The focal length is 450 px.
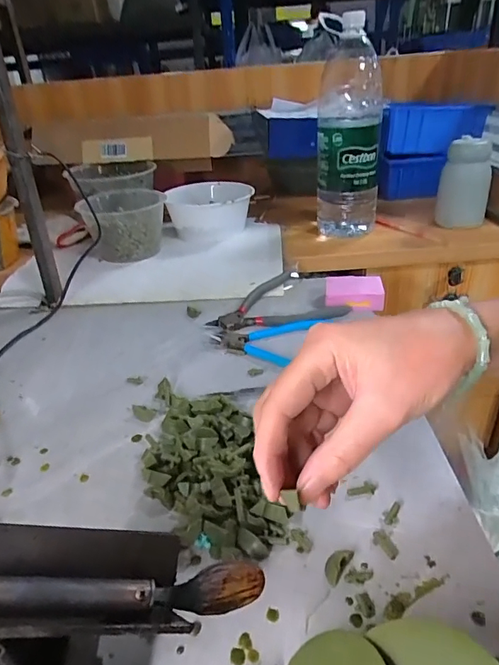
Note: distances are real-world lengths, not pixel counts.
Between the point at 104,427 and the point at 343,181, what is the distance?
0.56 metres

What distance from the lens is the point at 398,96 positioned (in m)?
1.08

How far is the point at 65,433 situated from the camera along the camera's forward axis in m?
0.42

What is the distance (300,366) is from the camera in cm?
23.3

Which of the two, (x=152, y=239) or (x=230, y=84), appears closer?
(x=152, y=239)

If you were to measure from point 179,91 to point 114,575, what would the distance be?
1263mm

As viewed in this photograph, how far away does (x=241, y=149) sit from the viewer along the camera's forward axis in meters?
1.20

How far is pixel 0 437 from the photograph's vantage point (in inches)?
16.70

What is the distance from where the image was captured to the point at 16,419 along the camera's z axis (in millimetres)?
443

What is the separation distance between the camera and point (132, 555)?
9.07 inches

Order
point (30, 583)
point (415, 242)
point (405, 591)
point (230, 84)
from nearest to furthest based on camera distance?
1. point (30, 583)
2. point (405, 591)
3. point (415, 242)
4. point (230, 84)

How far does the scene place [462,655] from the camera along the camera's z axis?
0.17 metres

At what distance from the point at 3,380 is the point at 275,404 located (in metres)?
0.40

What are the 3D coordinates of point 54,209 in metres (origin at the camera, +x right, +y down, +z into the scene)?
(-0.460, -0.290, 1.049)

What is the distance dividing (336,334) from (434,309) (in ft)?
0.20

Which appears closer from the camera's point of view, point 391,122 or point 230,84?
point 391,122

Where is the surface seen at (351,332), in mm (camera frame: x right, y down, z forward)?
(55, 0, 237)

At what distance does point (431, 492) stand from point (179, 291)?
1.476 ft

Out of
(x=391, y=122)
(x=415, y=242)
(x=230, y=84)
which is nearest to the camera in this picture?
(x=415, y=242)

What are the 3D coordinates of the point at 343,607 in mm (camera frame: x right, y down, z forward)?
(57, 165, 267)

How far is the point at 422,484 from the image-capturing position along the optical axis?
1.095 feet

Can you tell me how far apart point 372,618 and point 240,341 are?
317 mm

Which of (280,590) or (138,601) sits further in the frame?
(280,590)
